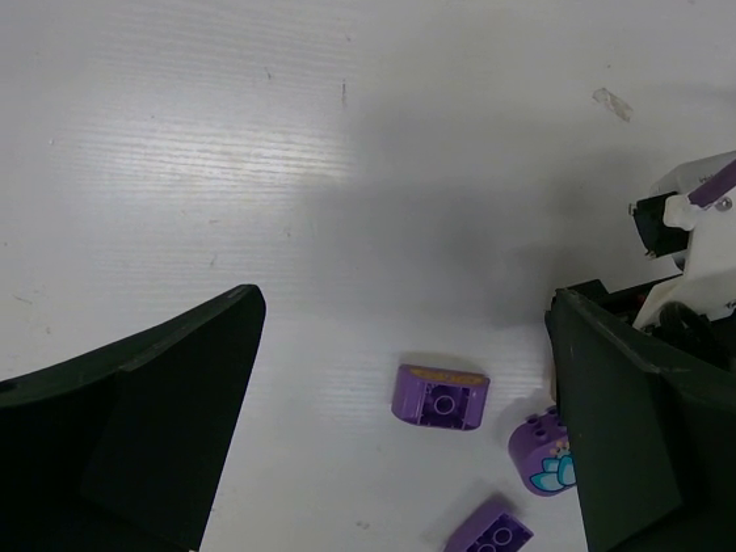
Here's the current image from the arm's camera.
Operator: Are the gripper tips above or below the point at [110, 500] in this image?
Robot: above
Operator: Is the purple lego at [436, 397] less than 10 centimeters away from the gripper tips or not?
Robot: no
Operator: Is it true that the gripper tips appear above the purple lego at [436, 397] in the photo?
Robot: yes
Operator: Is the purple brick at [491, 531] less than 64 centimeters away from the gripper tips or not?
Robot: yes
